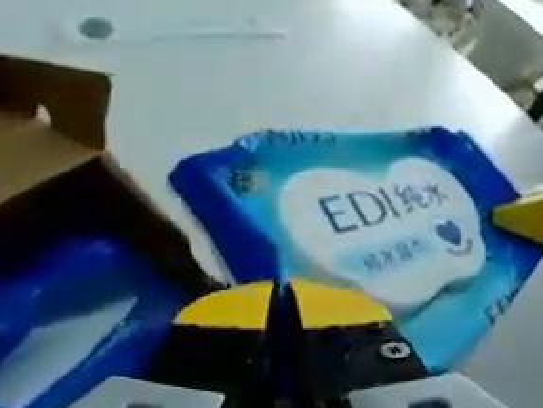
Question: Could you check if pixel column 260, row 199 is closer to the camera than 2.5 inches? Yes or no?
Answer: No.

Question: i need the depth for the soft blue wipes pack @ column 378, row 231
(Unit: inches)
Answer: 6 inches.

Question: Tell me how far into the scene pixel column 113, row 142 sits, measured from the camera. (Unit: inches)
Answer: 12 inches.

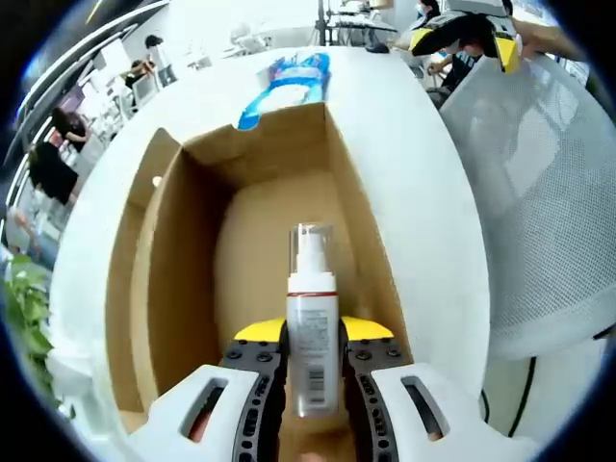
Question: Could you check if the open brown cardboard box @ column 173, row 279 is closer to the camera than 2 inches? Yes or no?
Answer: No.

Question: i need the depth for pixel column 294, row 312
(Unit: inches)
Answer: 4 inches.

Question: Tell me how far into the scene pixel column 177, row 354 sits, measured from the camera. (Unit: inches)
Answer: 4 inches.

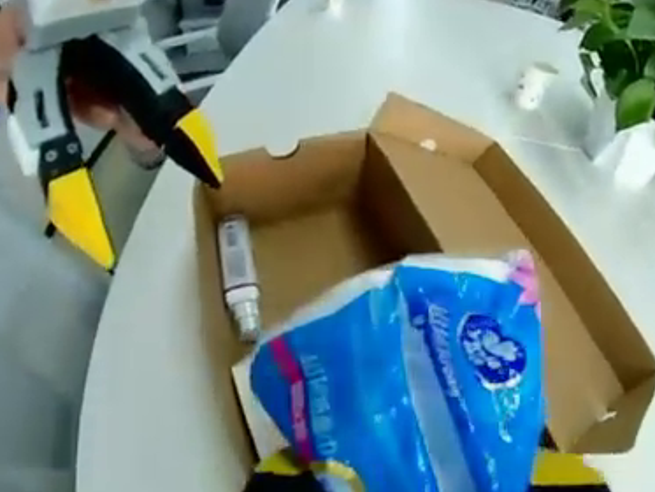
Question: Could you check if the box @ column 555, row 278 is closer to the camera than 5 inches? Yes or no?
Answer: No.

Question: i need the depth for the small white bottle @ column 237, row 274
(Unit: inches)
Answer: 12 inches.

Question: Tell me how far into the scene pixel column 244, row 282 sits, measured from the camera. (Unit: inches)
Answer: 11 inches.

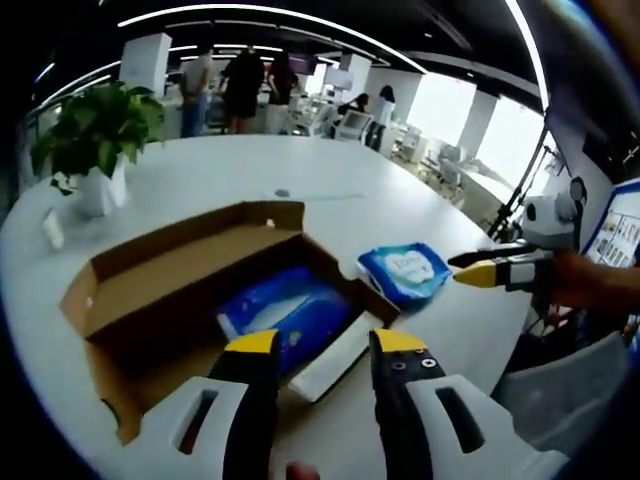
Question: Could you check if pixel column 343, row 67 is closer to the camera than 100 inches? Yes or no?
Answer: No.

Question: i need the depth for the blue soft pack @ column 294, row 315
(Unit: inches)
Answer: 8 inches.

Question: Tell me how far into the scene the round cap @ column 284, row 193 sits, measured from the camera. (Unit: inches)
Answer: 20 inches.

